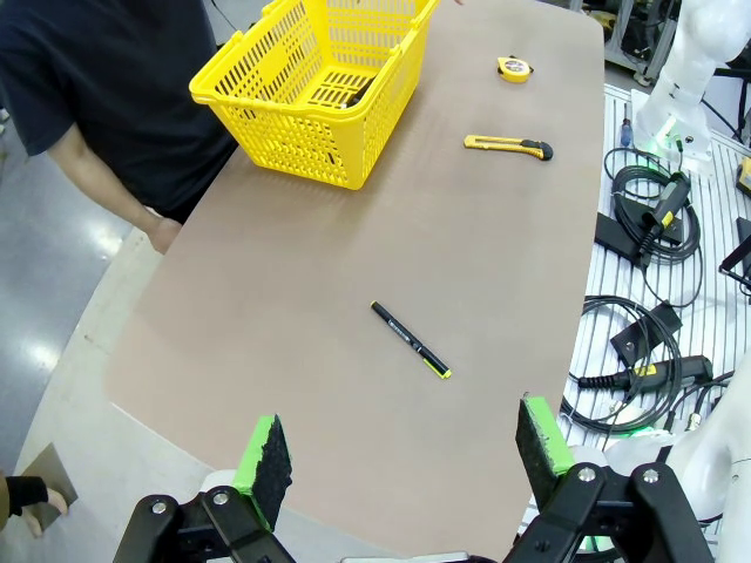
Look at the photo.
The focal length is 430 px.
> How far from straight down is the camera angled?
26 deg
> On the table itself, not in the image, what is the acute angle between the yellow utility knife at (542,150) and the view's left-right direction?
13 deg
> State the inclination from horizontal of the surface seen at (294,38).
84 deg
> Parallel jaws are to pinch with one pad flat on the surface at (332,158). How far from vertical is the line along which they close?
81 deg
